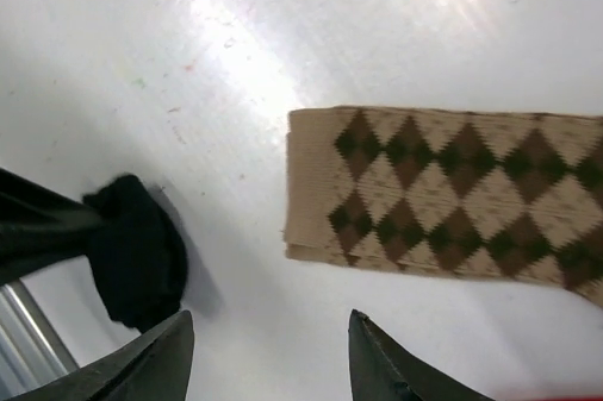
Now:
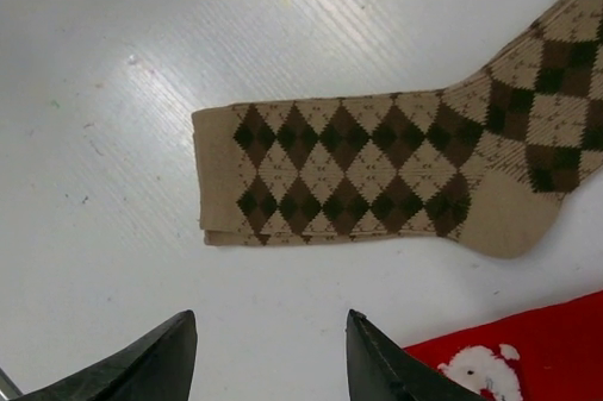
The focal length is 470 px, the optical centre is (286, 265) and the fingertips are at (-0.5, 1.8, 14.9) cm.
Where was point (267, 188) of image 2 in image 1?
[364, 205]
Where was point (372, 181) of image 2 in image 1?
[492, 215]
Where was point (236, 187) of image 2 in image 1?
[329, 199]
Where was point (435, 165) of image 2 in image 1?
[578, 208]
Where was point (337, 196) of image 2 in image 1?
[447, 226]
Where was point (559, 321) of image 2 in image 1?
out of view
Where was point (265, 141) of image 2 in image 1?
[369, 152]
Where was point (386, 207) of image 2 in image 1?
[505, 247]
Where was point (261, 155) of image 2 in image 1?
[363, 167]
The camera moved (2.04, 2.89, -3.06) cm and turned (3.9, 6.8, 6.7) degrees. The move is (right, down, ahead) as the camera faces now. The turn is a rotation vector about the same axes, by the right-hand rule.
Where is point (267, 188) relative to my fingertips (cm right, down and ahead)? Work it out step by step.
Same point in image 1: (364, 205)
Lens distortion: small
Without the rotation = (364, 205) rotated by (-3.9, -6.8, -6.7) degrees = (302, 232)
Parallax in y = 232 - 188 = 44 px
Pixels from centre = 232 - 265 = -33 px
Depth = (focal length * move down - pixels from centre * move ahead) / parallax = (470 * 2.89 - (-33) * (-3.06)) / 44 = (1358.3 - 100.98) / 44 = 1257.32 / 44 = 28.6 cm
Right of the camera = (x - centre x) * depth / focal length = (267 - 286) * 28.6 / 470 = -1.2 cm
Down from the camera = (y - centre y) * depth / focal length = (188 - 265) * 28.6 / 470 = -4.7 cm
Offset = (right, down, depth) - fingertips = (-1.2, -4.7, 28.6) - (-0.5, 1.8, 14.9) = (-0.7, -6.5, 13.7) cm
Between the fingers? no
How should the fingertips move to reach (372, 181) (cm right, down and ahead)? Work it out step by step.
Same point in image 1: (492, 215)
Lens distortion: small
Without the rotation = (492, 215) rotated by (-3.9, -6.8, -6.7) degrees = (423, 229)
Parallax in x = 423 - 372 = 51 px
Pixels from centre = 423 - 286 = 137 px
Depth = (focal length * move right - pixels from centre * move ahead) / parallax = (470 * 2.04 - 137 * (-3.06)) / 51 = (958.8 - (-419.22)) / 51 = 1378.02 / 51 = 27.0 cm
Right of the camera = (x - centre x) * depth / focal length = (372 - 286) * 27.0 / 470 = 4.9 cm
Down from the camera = (y - centre y) * depth / focal length = (181 - 265) * 27.0 / 470 = -4.8 cm
Offset = (right, down, depth) - fingertips = (4.9, -4.8, 27.0) - (-0.5, 1.8, 14.9) = (5.4, -6.6, 12.1) cm
Between the fingers? no
